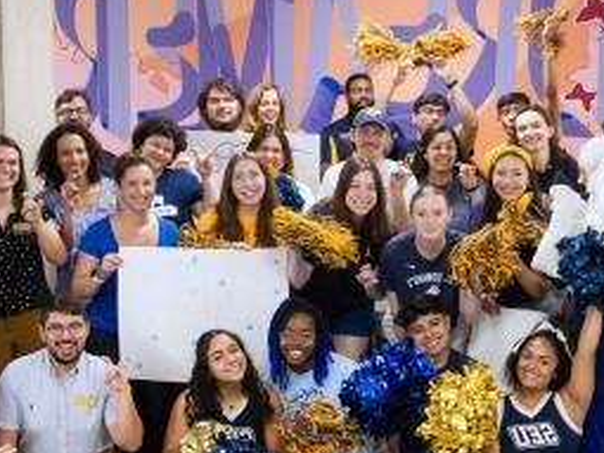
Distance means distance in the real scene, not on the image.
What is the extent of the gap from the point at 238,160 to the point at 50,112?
1962 mm

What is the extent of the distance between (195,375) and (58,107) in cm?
290

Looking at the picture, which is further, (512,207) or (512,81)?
(512,81)

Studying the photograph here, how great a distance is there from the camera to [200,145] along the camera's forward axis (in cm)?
565

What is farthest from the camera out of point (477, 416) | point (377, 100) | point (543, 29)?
point (377, 100)

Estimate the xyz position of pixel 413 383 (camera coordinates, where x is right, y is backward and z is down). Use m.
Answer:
(0.37, -3.68, 0.51)

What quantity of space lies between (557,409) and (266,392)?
1016 millimetres

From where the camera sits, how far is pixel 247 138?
5.62 metres

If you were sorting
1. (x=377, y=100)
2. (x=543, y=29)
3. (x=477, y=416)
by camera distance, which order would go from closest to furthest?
(x=477, y=416), (x=543, y=29), (x=377, y=100)

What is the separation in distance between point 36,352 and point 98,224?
1.84 ft

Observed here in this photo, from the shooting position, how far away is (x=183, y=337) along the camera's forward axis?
4.23 meters

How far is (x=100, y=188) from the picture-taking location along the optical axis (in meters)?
4.94

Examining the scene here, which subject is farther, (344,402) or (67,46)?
(67,46)

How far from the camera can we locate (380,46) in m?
5.53

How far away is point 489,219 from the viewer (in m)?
4.41

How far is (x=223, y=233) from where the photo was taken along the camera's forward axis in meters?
4.37

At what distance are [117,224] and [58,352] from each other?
68 centimetres

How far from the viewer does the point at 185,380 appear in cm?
428

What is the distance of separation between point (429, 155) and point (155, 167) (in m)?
1.21

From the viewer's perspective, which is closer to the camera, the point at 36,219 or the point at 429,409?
the point at 429,409

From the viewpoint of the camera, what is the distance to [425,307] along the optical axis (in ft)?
12.6

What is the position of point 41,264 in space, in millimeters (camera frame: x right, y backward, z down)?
(-1011, -4557, 146)

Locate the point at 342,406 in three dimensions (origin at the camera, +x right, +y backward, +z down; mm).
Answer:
(142, -3888, 619)
